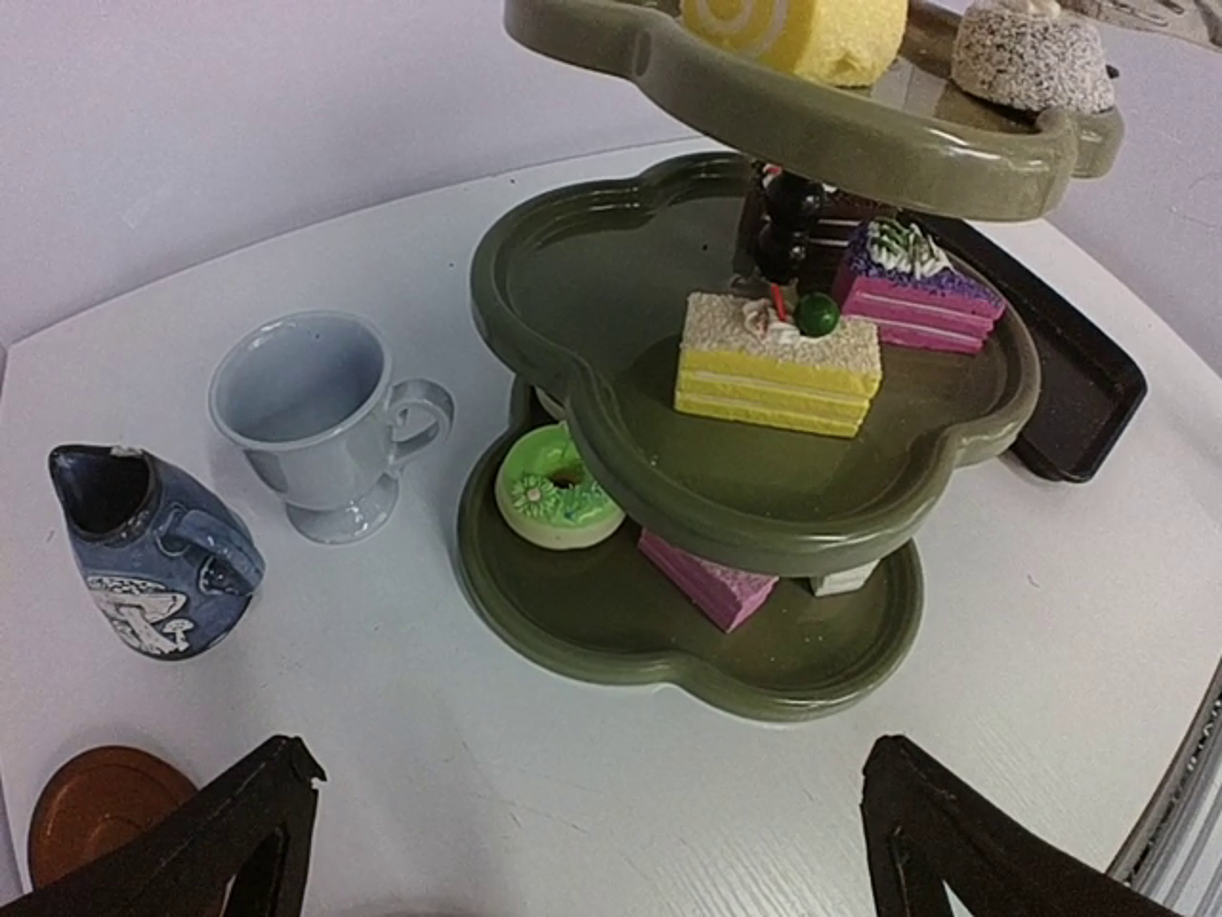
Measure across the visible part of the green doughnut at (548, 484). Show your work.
Actual size ≈ 6.4 cm
Edge pixels: (516, 444), (586, 549)
Apparent size = √((586 − 516)² + (549 − 444)²) = 126 px
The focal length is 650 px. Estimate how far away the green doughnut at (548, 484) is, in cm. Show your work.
Depth = focal length × actual size ÷ apparent size = 650 × 6.4 ÷ 126 = 33.0 cm
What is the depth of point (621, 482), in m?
0.192
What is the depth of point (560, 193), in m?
0.285
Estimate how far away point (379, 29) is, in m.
0.428
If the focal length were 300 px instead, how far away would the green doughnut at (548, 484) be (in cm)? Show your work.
Depth = focal length × actual size ÷ apparent size = 300 × 6.4 ÷ 126 = 15.2 cm
